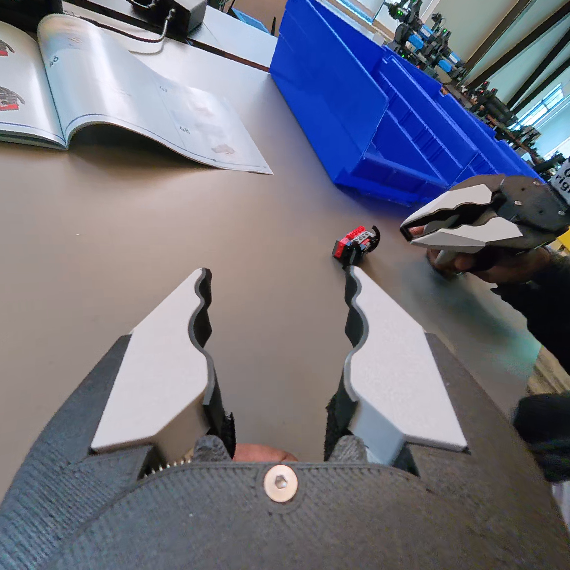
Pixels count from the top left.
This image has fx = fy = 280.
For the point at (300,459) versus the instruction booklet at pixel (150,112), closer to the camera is the point at (300,459).
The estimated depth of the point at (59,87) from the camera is 0.20 metres.
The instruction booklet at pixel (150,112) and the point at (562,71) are 7.85 metres apart.
